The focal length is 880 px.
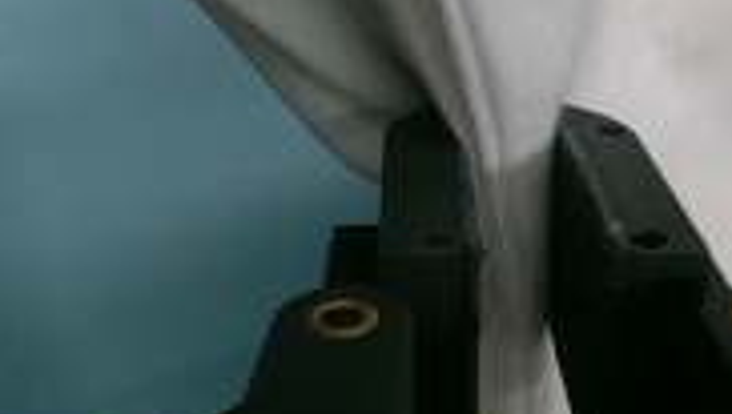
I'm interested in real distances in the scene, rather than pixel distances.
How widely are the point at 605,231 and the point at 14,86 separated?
8.96 inches

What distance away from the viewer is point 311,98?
0.097 m

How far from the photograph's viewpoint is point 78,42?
0.265 m

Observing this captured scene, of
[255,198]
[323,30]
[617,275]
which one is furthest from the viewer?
[255,198]

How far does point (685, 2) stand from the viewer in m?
0.112

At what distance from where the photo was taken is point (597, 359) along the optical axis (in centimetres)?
7.5

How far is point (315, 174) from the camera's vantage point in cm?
27.9

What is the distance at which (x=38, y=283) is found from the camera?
0.260 meters

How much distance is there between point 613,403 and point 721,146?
6.5 centimetres

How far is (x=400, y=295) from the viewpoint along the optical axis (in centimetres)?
7.6

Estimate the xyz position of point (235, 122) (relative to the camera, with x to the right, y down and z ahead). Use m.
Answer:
(-0.040, -0.027, 0.273)

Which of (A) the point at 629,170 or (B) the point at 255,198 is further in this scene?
(B) the point at 255,198

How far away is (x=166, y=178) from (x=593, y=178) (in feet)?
0.669

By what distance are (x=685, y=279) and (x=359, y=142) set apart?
0.142 feet

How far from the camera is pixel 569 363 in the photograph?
0.083 metres

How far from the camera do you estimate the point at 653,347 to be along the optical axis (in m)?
0.071

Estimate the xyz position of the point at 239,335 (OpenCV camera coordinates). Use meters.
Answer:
(-0.038, 0.038, 0.273)

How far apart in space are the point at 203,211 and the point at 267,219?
2.0cm

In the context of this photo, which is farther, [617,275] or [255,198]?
[255,198]

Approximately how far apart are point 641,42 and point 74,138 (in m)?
0.195

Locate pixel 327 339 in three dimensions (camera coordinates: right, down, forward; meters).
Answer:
(-0.003, 0.010, 0.068)

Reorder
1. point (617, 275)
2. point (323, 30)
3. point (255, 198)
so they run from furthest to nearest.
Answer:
point (255, 198), point (323, 30), point (617, 275)

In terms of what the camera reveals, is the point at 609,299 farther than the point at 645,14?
No
